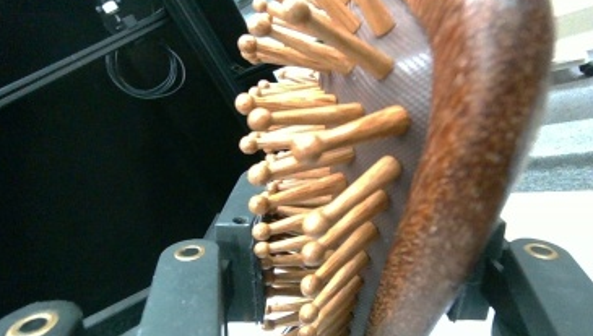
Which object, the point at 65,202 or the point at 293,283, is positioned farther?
the point at 65,202

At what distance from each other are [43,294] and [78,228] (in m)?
0.205

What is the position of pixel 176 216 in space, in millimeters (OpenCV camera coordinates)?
(-453, 186, 1362)

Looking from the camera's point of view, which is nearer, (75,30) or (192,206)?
(75,30)

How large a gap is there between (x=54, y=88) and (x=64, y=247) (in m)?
0.484

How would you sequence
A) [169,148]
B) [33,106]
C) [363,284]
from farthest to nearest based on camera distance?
[169,148] → [33,106] → [363,284]

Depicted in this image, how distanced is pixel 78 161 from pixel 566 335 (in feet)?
4.304

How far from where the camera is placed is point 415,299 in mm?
62

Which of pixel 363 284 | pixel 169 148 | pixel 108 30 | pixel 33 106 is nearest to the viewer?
pixel 363 284

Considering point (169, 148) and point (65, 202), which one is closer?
point (65, 202)

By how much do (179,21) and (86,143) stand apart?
0.527 m

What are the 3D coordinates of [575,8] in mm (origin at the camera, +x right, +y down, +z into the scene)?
(783, -446, 943)

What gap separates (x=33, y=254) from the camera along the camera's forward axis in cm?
104.9

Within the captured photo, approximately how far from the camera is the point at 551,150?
3.900 feet

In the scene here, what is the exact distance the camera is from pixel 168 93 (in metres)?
1.357

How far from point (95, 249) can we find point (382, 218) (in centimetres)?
130.6

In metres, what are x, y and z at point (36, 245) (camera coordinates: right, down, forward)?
(-0.752, 0.227, 1.056)

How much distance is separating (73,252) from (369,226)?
128.7 cm

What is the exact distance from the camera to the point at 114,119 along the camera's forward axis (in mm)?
1229

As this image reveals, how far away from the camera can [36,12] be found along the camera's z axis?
3.491 ft

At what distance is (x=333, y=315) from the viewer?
0.265ft

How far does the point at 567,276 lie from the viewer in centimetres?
6.1

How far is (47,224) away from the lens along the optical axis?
1.078 metres
